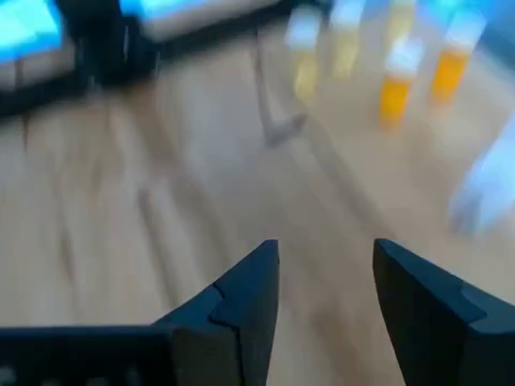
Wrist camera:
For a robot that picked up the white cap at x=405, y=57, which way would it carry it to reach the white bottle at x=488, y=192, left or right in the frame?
Right.
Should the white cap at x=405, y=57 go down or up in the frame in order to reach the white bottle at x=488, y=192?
Down.
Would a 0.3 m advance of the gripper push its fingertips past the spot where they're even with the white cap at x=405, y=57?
Yes.
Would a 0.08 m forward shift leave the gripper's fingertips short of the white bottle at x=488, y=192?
Yes.
